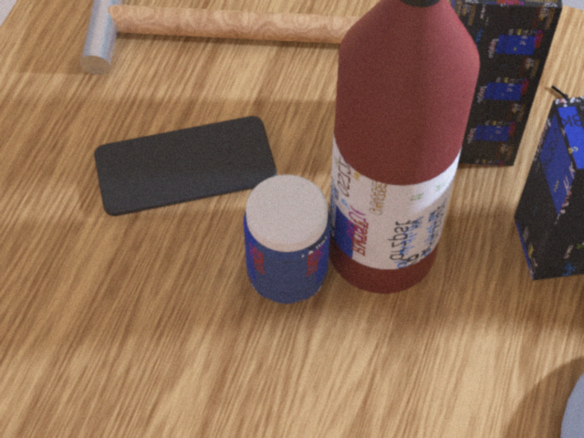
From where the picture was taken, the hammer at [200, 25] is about 38in away.
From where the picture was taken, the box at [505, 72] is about 32in away.
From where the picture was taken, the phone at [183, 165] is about 36in away.
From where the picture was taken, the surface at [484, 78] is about 32in away.
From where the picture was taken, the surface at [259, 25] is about 38in away.
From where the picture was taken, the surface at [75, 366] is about 32in away.
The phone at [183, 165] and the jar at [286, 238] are 7in apart.
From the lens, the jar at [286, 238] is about 30in away.
